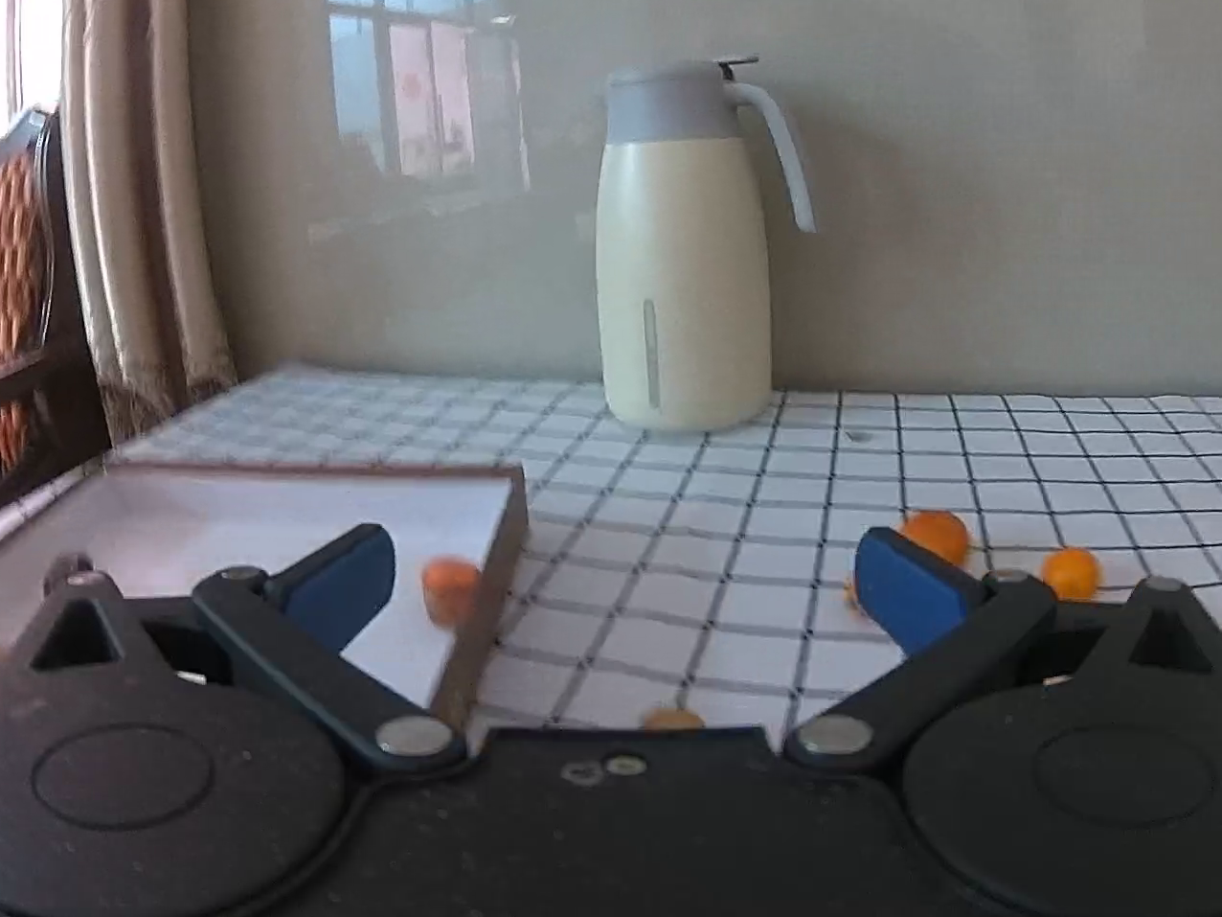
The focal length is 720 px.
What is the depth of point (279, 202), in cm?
75.2
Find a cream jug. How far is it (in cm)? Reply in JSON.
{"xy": [683, 288], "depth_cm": 50.3}
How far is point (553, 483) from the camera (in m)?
0.482
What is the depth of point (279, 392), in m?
0.703
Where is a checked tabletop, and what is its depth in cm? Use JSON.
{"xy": [1076, 469], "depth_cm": 41.7}
